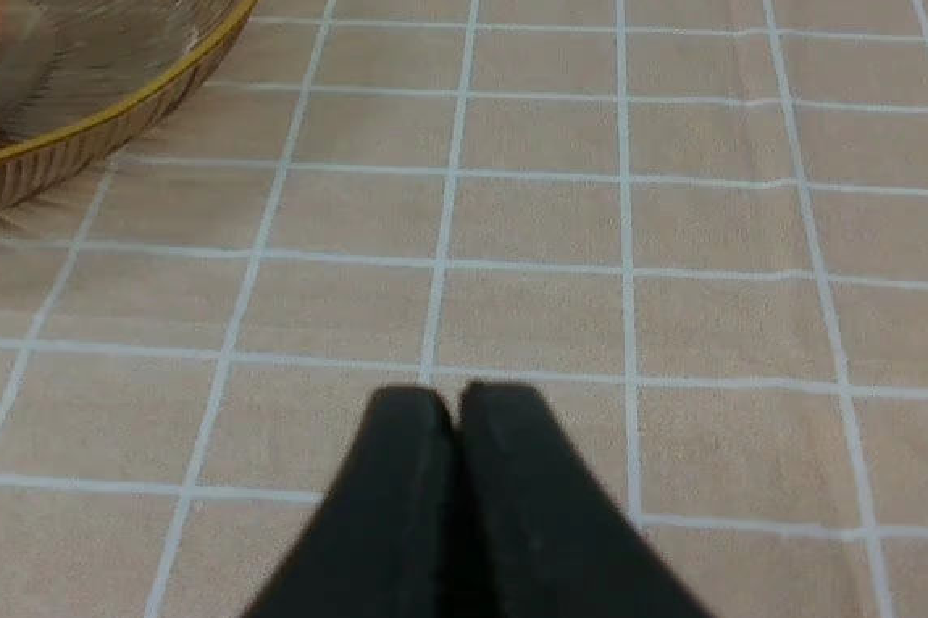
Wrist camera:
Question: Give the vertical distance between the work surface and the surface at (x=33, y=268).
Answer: 0.000 m.

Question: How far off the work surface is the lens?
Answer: 0.245 m.

